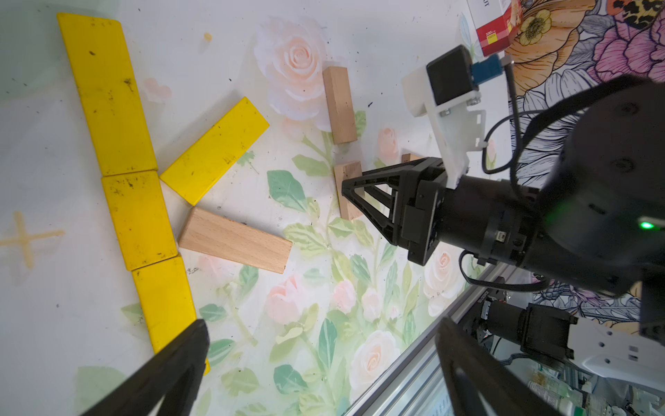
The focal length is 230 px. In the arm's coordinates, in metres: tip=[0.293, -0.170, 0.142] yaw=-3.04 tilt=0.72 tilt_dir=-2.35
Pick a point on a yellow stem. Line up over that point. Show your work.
Yellow stem: pixel (139, 219)
Where the gripper would land: (244, 260)
Error right in the picture ~ -0.069 m
Error up in the picture ~ 0.037 m
Picture right, in the arm's axes = (cos(yaw), sin(yaw)) = (cos(-3.04), sin(-3.04)) = (-0.995, -0.101)
Picture up, in the arm's axes = (-sin(yaw), cos(yaw)) = (0.101, -0.995)
Move = error right * picture right + error up * picture up = -0.069 * (-0.995, -0.101) + 0.037 * (0.101, -0.995) = (0.072, -0.030) m
Target = tip + move = (0.293, -0.170) + (0.072, -0.030) = (0.365, -0.200) m
Length of the move = sqrt(0.072**2 + (-0.030)**2) = 0.078 m
Lined up already (within 0.02 m)? 0.078 >= 0.02, so no
